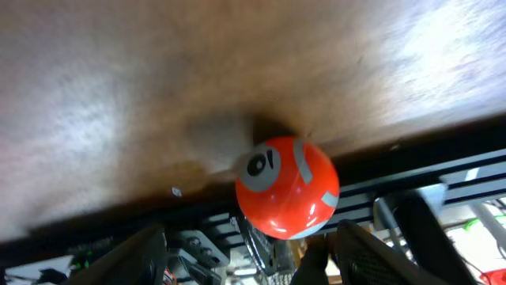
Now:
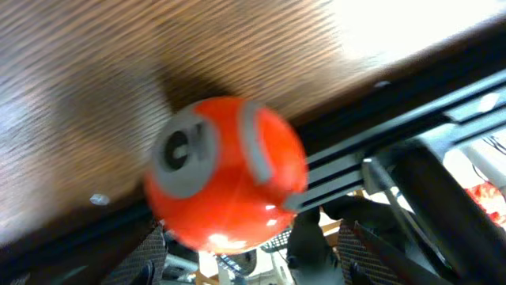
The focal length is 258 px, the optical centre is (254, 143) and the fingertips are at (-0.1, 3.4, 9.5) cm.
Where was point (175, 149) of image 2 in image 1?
[257, 163]
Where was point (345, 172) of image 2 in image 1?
[359, 207]
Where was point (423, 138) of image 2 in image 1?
[420, 192]
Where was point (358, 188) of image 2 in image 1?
[367, 223]
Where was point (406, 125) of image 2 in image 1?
[409, 179]
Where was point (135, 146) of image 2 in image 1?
[217, 160]
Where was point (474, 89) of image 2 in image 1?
[463, 163]
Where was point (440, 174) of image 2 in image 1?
[432, 222]
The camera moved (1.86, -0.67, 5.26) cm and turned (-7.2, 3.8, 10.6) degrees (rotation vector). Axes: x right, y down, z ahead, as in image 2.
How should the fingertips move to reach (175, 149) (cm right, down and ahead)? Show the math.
Match in image 1: (257, 163)
Lens distortion: small
Corrected for the turn = (257, 163) rotated by (7.2, -3.8, -10.6) degrees = (241, 131)
Disparity in x = 241 - 175 = 66 px
Pixels from centre = 241 - 254 = -13 px
Depth = (focal length × move right - pixels from centre × move ahead) / disparity = (258 × 1.86 - (-13) × 5.26) / 66 = (479.88 - (-68.38)) / 66 = 548.26 / 66 = 8.3 cm
Right of the camera = (x - centre x) × depth / focal length = (175 - 254) × 8.3 / 258 = -2.5 cm
Down from the camera = (y - centre y) × depth / focal length = (149 - 143) × 8.3 / 258 = 0.2 cm
Offset = (right, down, depth) - fingertips = (-2.5, 0.2, 8.3) - (-0.1, 3.4, 9.5) = (-2.4, -3.2, -1.2) cm
Would closing now pinch that exact spot? no
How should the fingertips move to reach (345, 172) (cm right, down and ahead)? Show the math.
Match in image 1: (359, 207)
Lens distortion: small
Corrected for the turn = (359, 207) rotated by (7.2, -3.8, -10.6) degrees = (344, 155)
Disparity in y = 155 - 172 = -17 px
Pixels from centre = 155 - 143 = 12 px
Depth = (focal length × move down - pixels from centre × move ahead) / disparity = (258 × (-0.67) - 12 × 5.26) / (-17) = (-172.86 - 63.12) / (-17) = -235.98 / (-17) = 13.9 cm
Right of the camera = (x - centre x) × depth / focal length = (345 - 254) × 13.9 / 258 = 4.9 cm
Down from the camera = (y - centre y) × depth / focal length = (172 - 143) × 13.9 / 258 = 1.6 cm
Offset = (right, down, depth) - fingertips = (4.9, 1.6, 13.9) - (-0.1, 3.4, 9.5) = (5.0, -1.8, 4.4) cm
Would closing now pinch that exact spot? no
